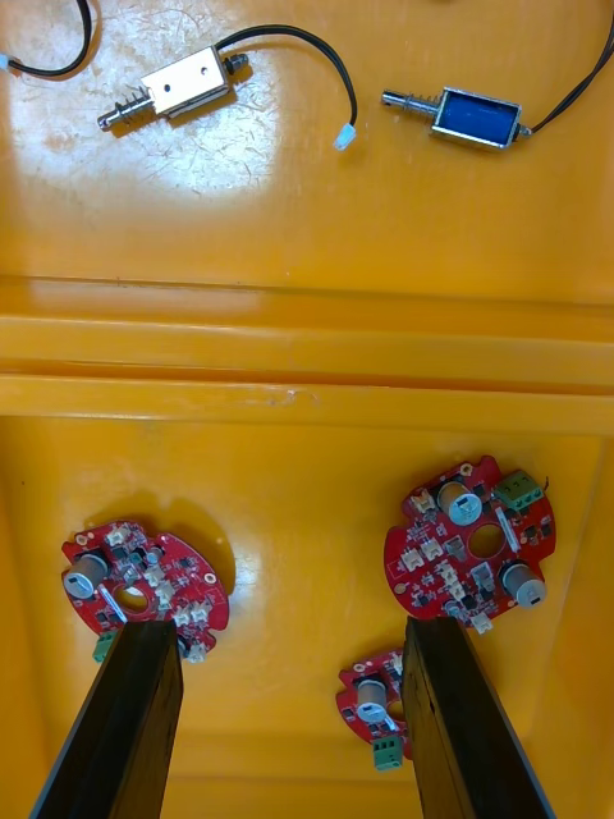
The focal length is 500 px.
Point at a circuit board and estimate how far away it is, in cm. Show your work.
Position in the image: (431, 564)
Edges: (402, 604), (535, 483)
Size in the image = sqrt((535 - 402)**2 + (604 - 483)**2) = 180 px
Real size ~ 9.0 cm
Depth = focal length * real size / size in the image = 500 * 9.0 / 180 = 25.0 cm
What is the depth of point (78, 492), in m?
0.26
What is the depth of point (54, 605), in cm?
28.1
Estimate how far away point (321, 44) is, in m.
0.19
